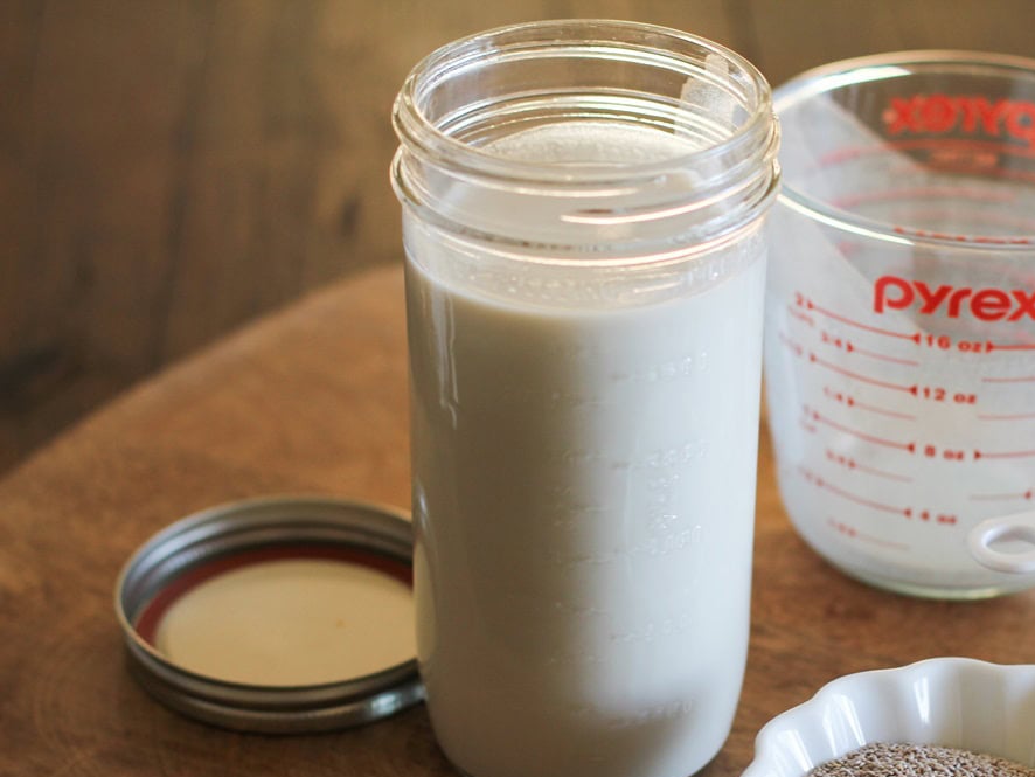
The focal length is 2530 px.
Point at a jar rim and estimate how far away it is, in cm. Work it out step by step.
Pixel: (575, 47)
Endpoints: (395, 105), (765, 83)
Size in the image = sqrt((765 - 395)^2 + (105 - 83)^2) = 371 px
Real size ≈ 8.1 cm
Distance = focal length * real size / size in the image = 2530 * 8.1 / 371 = 55.2 cm
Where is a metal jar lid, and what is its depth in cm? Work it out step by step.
Pixel: (282, 555)
Endpoints: (117, 614), (411, 591)
Size in the image = sqrt((411 - 117)^2 + (614 - 591)^2) = 295 px
Real size ≈ 7.6 cm
Distance = focal length * real size / size in the image = 2530 * 7.6 / 295 = 65.2 cm
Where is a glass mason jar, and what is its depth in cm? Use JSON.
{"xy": [583, 395], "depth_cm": 53.4}
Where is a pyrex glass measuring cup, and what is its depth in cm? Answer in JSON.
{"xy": [997, 296], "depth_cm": 62.3}
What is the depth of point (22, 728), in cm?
61.0
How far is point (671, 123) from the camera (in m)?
0.563
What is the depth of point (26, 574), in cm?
66.2
